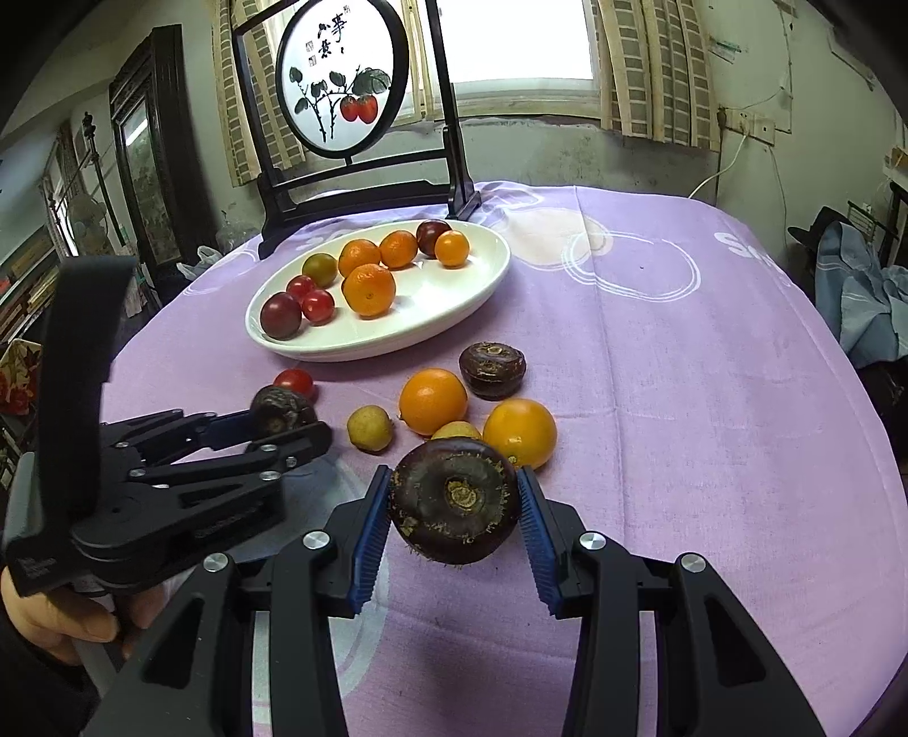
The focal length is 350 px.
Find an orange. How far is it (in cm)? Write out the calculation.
Position in the image: (433, 397)
Opposite edges: (400, 417), (461, 383)
Size in the image = √((461 - 400)² + (417 - 383)²) = 70 px
Physical size ≈ 3.9 cm
Distance = focal length · physical size / size in the image = 350 · 3.9 / 70 = 19.5 cm
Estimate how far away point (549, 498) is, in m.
0.166
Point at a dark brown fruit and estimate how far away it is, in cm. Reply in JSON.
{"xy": [455, 497], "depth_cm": 10.3}
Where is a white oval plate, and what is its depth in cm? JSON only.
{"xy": [436, 297], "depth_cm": 30.2}
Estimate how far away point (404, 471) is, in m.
0.108
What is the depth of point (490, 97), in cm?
78.8
